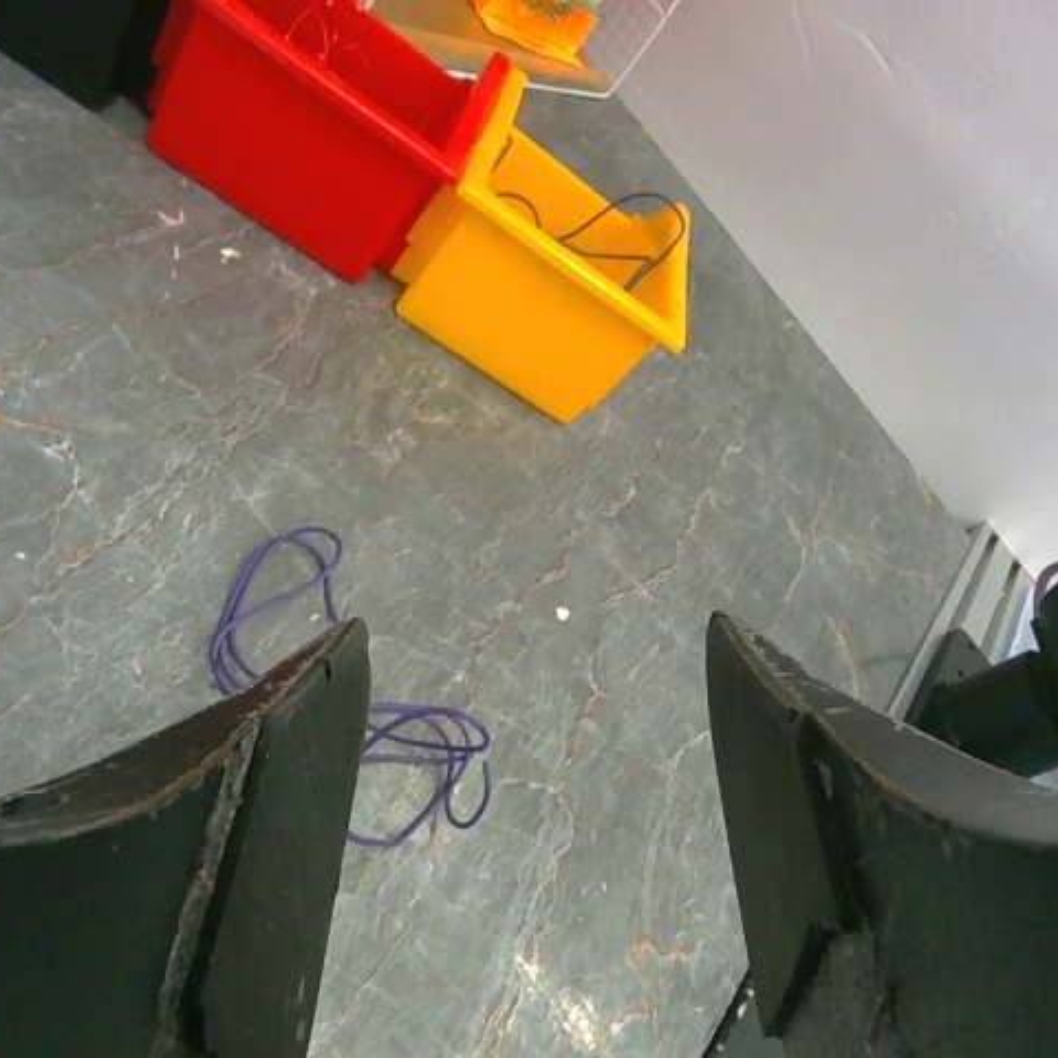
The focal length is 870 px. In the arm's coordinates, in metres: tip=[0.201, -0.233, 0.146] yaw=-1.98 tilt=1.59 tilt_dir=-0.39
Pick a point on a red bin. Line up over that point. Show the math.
Red bin: pixel (298, 109)
Where the gripper would land: (252, 880)
Error right in the picture ≈ -0.068 m (measured parallel to the ground, though from here the point appears right of the landing spot)
Error up in the picture ≈ 0.260 m
Picture right, in the arm's axes = (cos(yaw), sin(yaw)) = (cos(-1.98), sin(-1.98)) = (-0.398, -0.917)
Picture up, in the arm's axes = (-sin(yaw), cos(yaw)) = (0.917, -0.398)
Move = error right * picture right + error up * picture up = -0.068 * (-0.398, -0.917) + 0.260 * (0.917, -0.398) = (0.265, -0.041) m
Target = tip + move = (0.201, -0.233) + (0.265, -0.041) = (0.466, -0.274) m
Distance to move = sqrt(0.265^2 + (-0.041)^2) = 0.268 m
Lined up already (within 0.02 m)? 0.268 >= 0.02, so no
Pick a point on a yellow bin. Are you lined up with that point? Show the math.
Yellow bin: pixel (508, 270)
Where the gripper would land: (252, 880)
Error right in the picture ≈ 0.033 m
Error up in the picture ≈ 0.246 m
Picture right, in the arm's axes = (cos(yaw), sin(yaw)) = (cos(-1.98), sin(-1.98)) = (-0.398, -0.917)
Picture up, in the arm's axes = (-sin(yaw), cos(yaw)) = (0.917, -0.398)
Move = error right * picture right + error up * picture up = 0.033 * (-0.398, -0.917) + 0.246 * (0.917, -0.398) = (0.212, -0.128) m
Target = tip + move = (0.201, -0.233) + (0.212, -0.128) = (0.413, -0.361) m
Distance to move = sqrt(0.212^2 + (-0.128)^2) = 0.248 m
Lined up (within 0.02 m)? 0.248 >= 0.02, so no
